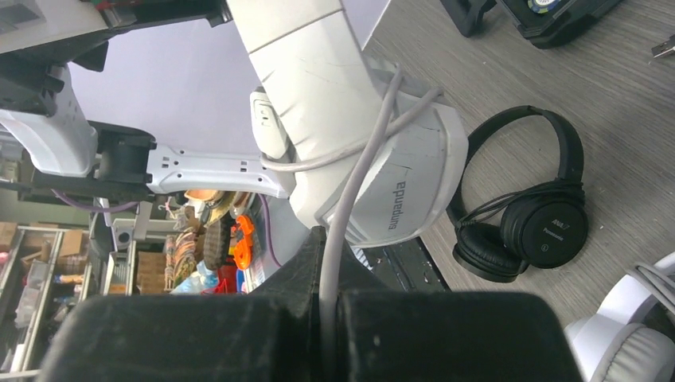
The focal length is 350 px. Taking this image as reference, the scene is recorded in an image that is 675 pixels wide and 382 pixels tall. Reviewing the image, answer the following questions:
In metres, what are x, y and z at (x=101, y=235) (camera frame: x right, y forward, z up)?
(-0.438, 0.645, -0.077)

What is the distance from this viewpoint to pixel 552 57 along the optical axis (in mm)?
362

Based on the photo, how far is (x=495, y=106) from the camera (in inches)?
16.21

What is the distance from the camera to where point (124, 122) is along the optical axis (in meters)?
0.710

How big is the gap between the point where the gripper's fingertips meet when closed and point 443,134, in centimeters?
7.0

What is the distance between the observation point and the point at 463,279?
41.5cm

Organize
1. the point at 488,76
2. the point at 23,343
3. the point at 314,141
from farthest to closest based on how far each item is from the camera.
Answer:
the point at 23,343
the point at 488,76
the point at 314,141

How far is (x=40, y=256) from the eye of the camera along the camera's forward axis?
314.8 centimetres

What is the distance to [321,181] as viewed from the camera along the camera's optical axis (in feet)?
0.506

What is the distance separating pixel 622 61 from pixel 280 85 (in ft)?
1.137

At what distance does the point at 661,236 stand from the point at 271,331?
1.171 feet

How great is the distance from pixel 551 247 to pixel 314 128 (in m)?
0.273

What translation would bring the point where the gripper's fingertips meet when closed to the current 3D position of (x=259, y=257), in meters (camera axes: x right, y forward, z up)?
(-0.195, 0.782, -0.150)

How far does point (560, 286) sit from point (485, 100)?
229 mm

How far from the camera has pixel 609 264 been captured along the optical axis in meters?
0.298

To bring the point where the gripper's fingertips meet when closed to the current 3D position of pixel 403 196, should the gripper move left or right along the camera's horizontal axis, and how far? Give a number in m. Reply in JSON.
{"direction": "right", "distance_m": 0.038}

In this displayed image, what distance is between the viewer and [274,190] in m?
0.504

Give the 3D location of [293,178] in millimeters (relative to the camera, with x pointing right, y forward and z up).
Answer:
(-19, 166, 8)

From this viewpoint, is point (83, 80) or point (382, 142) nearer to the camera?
point (382, 142)

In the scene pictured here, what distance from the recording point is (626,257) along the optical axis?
28.8cm

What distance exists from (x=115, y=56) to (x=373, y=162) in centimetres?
66.7

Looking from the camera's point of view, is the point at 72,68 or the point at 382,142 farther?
the point at 72,68

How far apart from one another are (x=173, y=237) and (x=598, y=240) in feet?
12.897

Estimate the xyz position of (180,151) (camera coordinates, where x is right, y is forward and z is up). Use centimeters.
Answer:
(-21.7, 48.7, 6.2)

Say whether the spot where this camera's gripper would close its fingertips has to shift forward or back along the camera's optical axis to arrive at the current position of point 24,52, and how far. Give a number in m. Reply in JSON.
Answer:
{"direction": "forward", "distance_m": 0.066}

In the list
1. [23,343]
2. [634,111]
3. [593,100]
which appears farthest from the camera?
[23,343]

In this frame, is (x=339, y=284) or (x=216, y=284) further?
(x=216, y=284)
